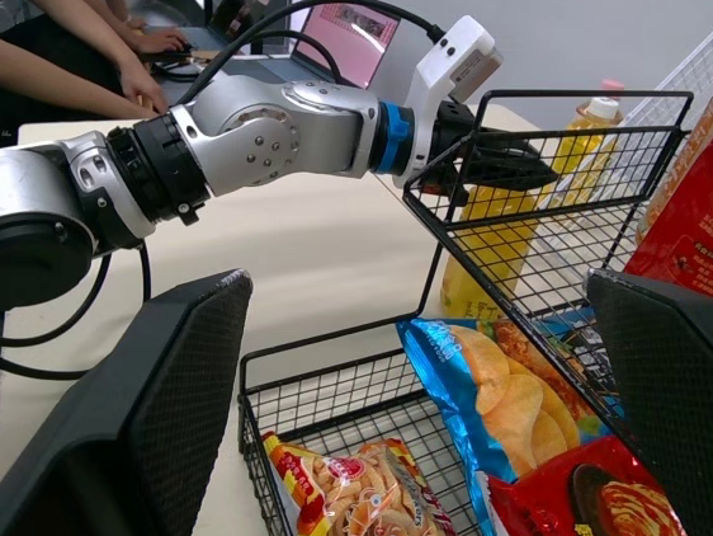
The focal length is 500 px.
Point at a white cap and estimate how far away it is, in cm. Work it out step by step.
Position in the image: (601, 107)
Edges: (586, 108), (618, 108)
Span in pixels = 618 − 586 = 32 px
Actual span ≈ 3.3 cm
Distance = focal length × actual span / span in pixels = 500 × 3.3 / 32 = 51.6 cm
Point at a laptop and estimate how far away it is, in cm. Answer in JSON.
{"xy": [357, 33], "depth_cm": 120.3}
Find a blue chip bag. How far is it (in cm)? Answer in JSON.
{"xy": [537, 418], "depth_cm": 26.4}
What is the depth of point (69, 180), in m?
0.26
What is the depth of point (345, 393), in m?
0.32
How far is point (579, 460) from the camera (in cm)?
24.7
